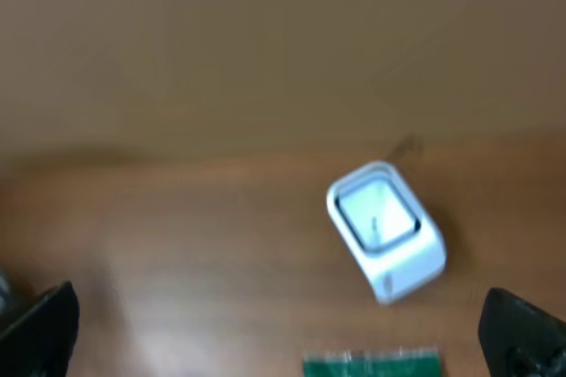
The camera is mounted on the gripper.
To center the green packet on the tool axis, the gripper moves five inches right and twelve inches down.
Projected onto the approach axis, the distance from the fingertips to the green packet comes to nine inches.
